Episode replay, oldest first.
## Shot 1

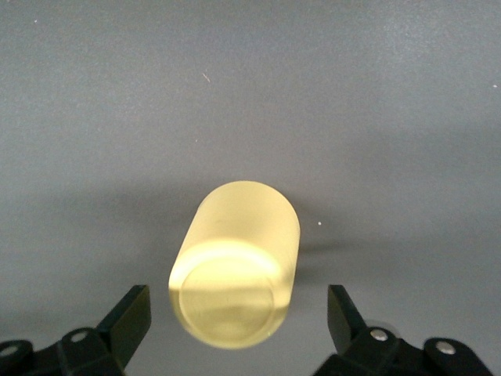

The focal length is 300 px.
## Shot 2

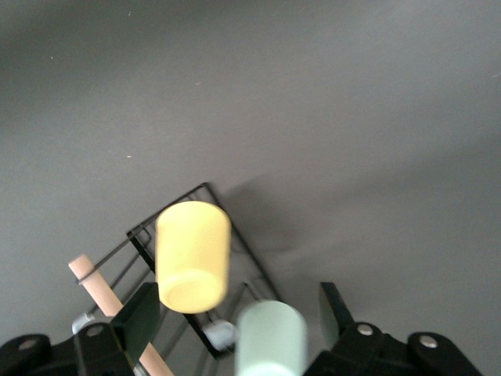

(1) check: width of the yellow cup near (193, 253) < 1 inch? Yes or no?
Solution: No
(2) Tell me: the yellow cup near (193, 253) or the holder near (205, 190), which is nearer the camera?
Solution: The yellow cup
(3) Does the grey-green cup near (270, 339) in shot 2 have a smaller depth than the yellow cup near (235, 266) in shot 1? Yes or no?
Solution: No
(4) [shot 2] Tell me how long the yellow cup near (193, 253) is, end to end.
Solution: Around 4.0 inches
